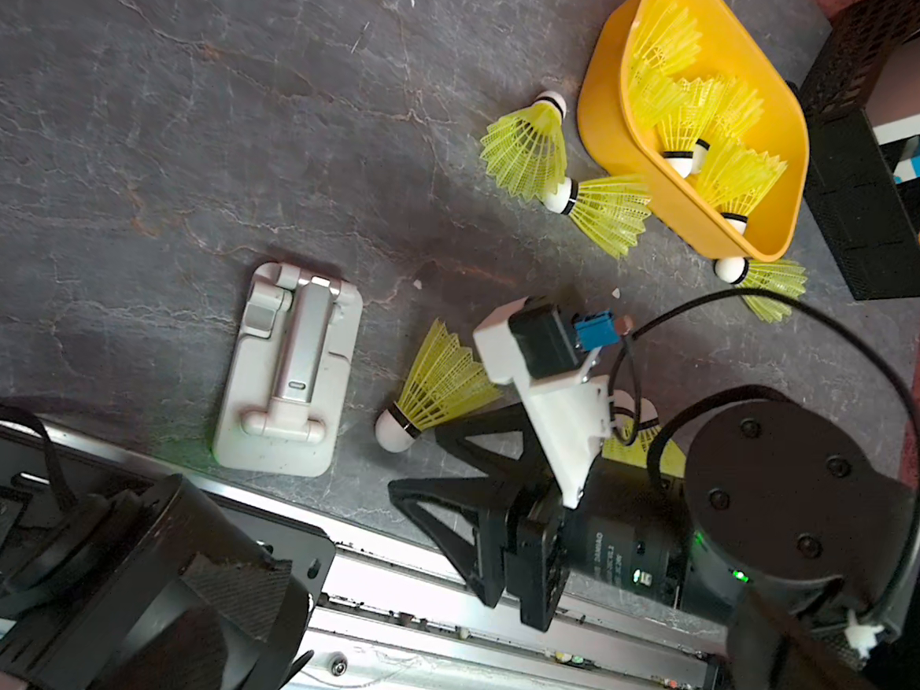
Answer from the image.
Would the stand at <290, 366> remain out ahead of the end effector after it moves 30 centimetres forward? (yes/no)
no
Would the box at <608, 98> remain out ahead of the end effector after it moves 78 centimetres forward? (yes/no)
no
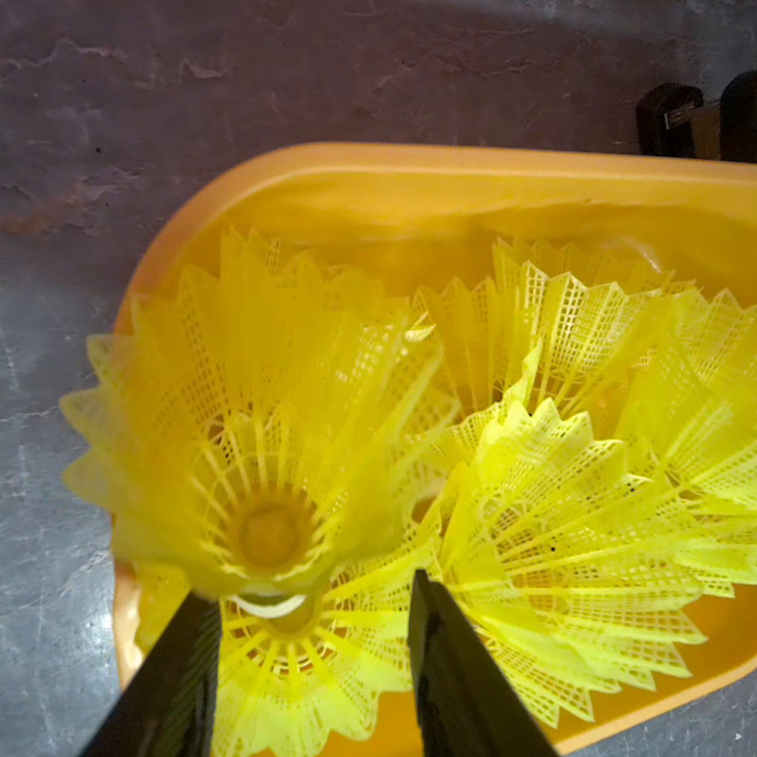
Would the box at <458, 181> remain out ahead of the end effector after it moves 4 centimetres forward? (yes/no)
yes
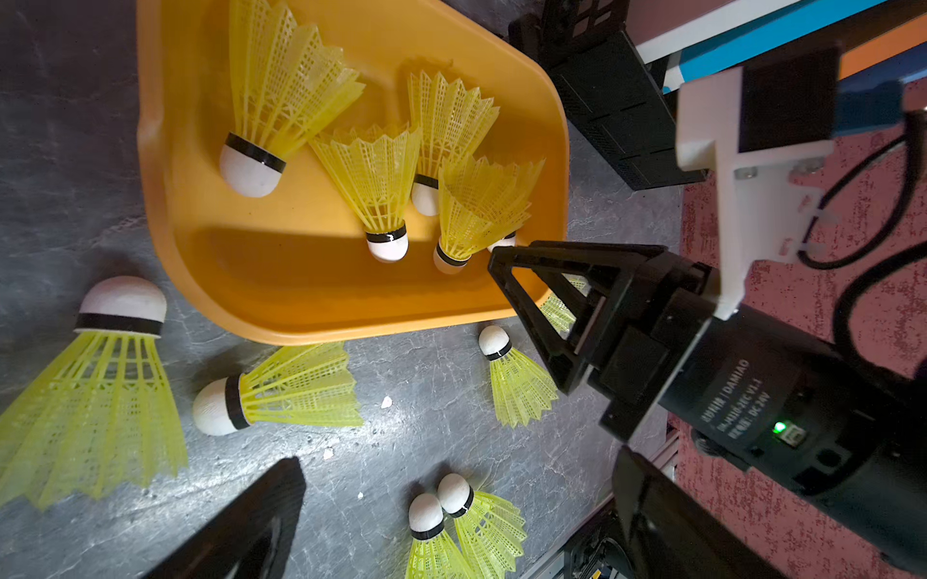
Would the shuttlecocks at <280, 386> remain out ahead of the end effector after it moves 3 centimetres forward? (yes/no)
yes
